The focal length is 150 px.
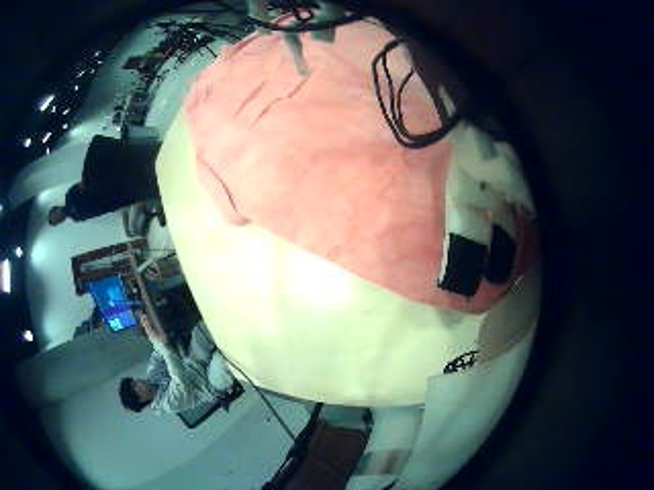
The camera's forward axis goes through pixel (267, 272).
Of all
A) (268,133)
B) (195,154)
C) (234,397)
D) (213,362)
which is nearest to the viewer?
(268,133)

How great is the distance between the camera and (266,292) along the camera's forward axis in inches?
8.88

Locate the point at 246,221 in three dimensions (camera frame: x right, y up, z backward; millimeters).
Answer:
(-29, 69, -203)

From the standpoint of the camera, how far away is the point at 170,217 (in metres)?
0.372

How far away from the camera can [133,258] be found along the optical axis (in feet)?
2.864

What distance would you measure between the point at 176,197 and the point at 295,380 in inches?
19.12

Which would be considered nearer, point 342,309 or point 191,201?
point 342,309

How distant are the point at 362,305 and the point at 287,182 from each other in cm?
15.3

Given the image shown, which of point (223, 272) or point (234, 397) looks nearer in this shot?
point (223, 272)

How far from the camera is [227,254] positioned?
255 millimetres

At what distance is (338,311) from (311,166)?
0.158 meters

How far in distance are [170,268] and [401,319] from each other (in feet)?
9.676

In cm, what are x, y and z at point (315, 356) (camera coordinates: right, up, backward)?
(7.2, -12.6, -20.3)

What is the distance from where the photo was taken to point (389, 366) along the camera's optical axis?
0.450 feet

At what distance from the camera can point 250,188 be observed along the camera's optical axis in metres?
0.171

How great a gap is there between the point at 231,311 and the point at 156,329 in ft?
3.120

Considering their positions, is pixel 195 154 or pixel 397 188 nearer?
pixel 397 188

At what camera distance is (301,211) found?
5.74 inches

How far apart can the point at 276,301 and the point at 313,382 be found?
164 mm

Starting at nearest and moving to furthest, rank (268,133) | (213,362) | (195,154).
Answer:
(268,133), (195,154), (213,362)

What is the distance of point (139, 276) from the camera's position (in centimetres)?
84.8

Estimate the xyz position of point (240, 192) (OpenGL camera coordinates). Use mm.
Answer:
(-35, 102, -182)

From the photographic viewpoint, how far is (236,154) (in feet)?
0.543
